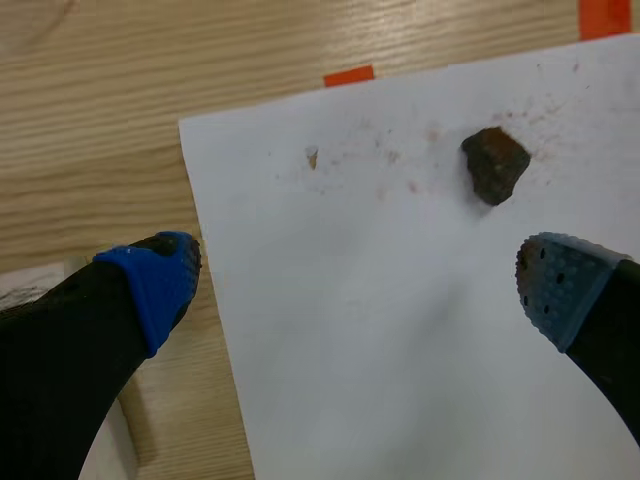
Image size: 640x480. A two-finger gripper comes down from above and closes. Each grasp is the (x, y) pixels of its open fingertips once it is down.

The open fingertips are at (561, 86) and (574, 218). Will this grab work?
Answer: No

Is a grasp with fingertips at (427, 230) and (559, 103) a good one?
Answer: Yes

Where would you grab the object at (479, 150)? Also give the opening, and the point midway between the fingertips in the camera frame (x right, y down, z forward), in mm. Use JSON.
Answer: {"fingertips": [[477, 102], [494, 232]], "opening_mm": 52, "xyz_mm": [65, -31, 157]}

